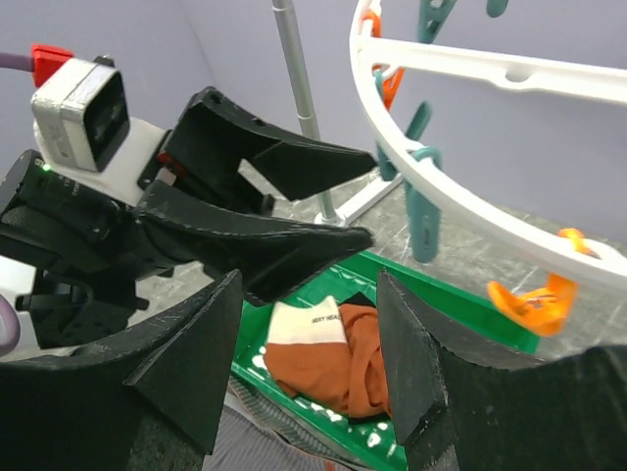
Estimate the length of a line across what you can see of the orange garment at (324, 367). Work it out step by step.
True span ≈ 14.2 cm
Edge pixels: (317, 306), (330, 408)
Span in the image = sqrt((330 - 317)^2 + (408 - 306)^2) = 103 px
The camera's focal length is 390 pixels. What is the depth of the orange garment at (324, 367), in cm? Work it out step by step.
Distance from the camera = focal length * true span / span in the image = 390 * 14.2 / 103 = 53.8 cm
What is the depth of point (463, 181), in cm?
68.0
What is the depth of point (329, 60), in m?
0.671
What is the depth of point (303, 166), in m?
0.264
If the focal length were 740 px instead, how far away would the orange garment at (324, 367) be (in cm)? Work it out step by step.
Distance from the camera = focal length * true span / span in the image = 740 * 14.2 / 103 = 102.0 cm
